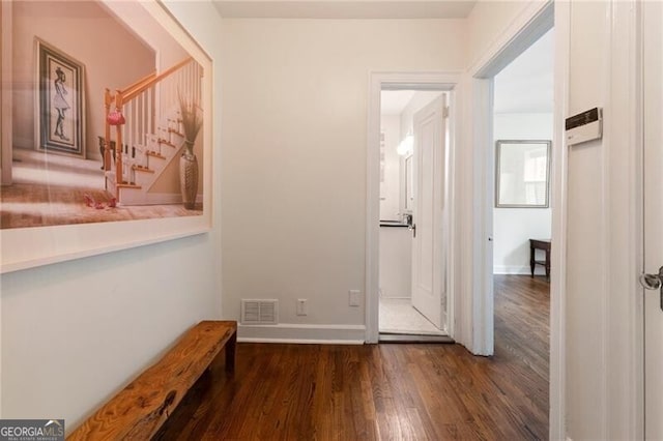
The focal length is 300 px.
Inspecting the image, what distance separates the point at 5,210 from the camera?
0.87 meters

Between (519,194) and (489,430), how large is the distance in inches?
179

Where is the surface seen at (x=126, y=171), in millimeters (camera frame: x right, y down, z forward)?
(-925, -222, 1358)

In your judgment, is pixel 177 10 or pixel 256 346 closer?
pixel 177 10

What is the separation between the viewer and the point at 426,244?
306 centimetres

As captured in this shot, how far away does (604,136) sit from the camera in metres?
1.14

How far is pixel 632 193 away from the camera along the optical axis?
1050mm

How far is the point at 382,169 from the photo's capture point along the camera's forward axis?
4.80 meters

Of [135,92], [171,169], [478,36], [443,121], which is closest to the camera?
[135,92]

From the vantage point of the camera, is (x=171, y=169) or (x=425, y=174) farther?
(x=425, y=174)

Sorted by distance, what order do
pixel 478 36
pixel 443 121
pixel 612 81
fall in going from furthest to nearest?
pixel 443 121, pixel 478 36, pixel 612 81

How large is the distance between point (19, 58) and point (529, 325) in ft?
12.6

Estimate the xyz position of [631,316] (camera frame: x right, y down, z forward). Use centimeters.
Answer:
(106, 34, 106)

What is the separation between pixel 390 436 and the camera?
150cm

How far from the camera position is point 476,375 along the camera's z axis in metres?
2.06

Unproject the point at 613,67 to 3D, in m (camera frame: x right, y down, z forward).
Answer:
(1.03, -0.56, 1.10)

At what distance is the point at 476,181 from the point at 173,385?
91.4 inches

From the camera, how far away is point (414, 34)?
8.16ft

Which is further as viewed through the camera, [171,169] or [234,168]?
[234,168]

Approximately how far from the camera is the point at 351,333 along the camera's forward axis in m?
2.54

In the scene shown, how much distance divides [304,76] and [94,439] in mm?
2514

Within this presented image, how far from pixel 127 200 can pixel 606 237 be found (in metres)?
1.98

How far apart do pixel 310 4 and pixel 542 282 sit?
490cm
